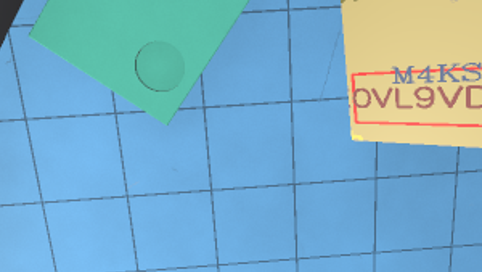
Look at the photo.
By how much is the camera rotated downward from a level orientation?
77 degrees.
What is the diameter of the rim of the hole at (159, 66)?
0.021 m.
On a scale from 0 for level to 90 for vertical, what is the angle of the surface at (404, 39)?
43 degrees.
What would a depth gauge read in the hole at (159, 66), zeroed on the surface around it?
0.003 m.
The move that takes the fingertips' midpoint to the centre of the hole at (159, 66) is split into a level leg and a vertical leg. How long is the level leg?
0.074 m.
